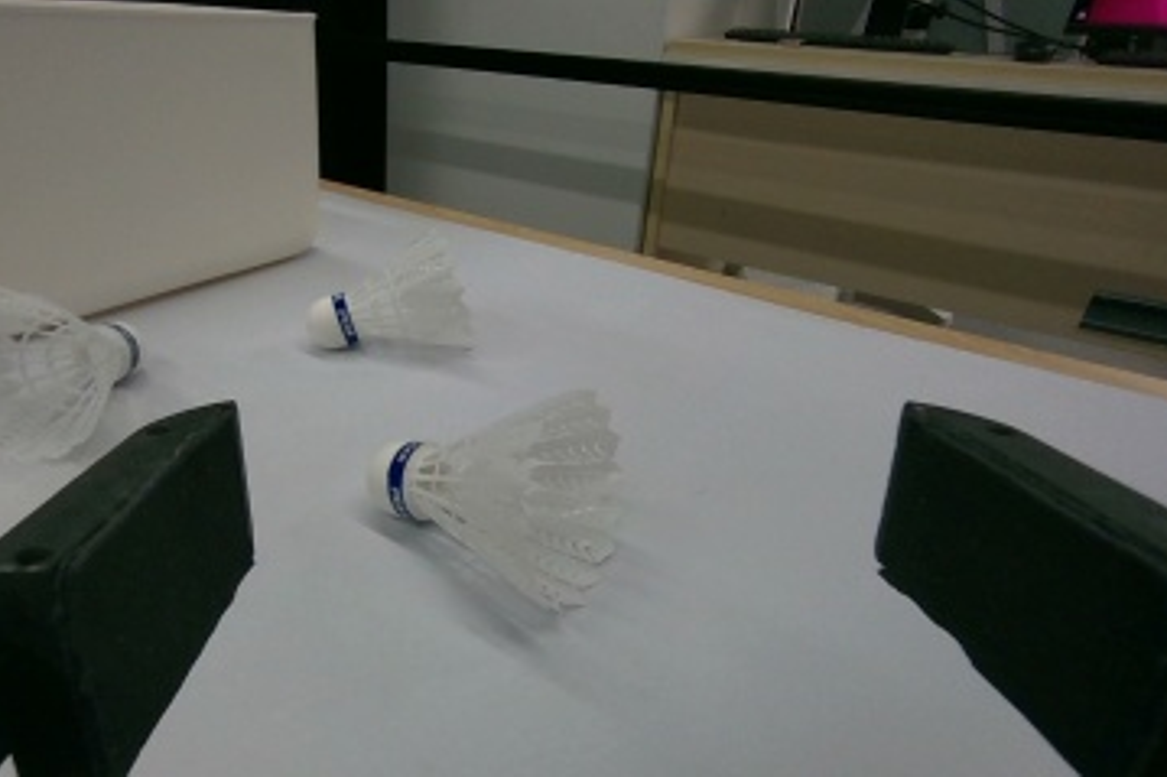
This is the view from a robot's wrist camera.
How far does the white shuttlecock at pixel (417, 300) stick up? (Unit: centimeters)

5.0 centimeters

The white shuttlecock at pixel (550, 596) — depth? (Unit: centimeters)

20.8 centimeters

